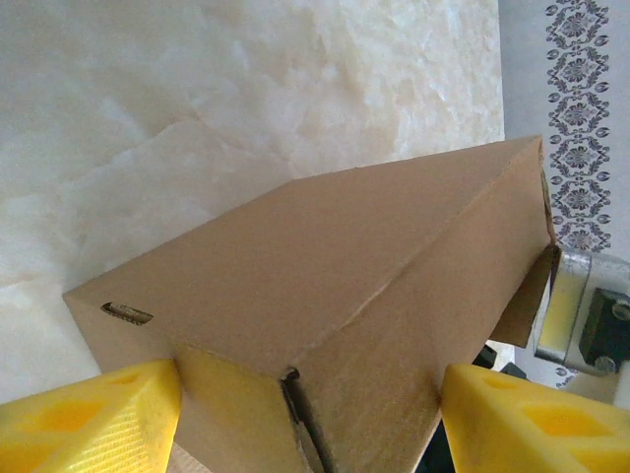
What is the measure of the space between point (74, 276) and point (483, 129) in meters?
0.480

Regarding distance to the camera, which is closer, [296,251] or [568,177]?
[296,251]

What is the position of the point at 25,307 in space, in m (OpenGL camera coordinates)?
(-0.118, -0.028, -0.159)

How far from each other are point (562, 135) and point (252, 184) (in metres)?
0.523

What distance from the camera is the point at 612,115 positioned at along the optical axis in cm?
51.1

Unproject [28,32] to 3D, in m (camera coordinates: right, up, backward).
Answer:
(-0.116, 0.086, -0.159)

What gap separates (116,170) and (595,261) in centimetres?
20.4

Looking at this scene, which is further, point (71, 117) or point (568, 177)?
point (568, 177)

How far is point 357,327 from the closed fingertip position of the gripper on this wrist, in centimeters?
2.9

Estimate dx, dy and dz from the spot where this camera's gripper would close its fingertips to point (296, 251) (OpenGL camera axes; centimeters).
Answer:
(-0.4, 3.1, -2.1)

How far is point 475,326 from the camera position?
0.362ft

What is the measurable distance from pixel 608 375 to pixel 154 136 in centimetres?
21.7

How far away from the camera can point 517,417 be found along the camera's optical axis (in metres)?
0.066

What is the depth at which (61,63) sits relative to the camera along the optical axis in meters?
0.167

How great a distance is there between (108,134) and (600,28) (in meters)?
0.625

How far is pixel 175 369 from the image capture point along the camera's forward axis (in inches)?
3.60

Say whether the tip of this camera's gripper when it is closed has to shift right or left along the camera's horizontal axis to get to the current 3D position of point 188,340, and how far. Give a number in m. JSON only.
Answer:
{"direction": "left", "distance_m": 0.026}

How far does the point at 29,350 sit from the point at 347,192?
15.0 cm

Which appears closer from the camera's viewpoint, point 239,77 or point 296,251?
point 296,251

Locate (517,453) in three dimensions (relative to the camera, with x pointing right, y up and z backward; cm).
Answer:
(3.4, -3.5, -6.2)

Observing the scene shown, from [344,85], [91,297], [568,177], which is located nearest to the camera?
[91,297]

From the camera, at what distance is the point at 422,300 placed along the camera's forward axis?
8.9 cm

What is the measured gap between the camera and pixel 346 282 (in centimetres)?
8.5

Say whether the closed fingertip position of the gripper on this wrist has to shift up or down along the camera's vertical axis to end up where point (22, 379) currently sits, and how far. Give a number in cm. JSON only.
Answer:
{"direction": "down", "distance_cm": 2.4}

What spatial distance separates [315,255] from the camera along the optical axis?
107 mm

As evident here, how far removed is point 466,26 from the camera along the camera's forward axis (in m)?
0.448

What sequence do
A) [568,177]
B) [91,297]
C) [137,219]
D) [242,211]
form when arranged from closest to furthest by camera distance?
[91,297], [137,219], [242,211], [568,177]
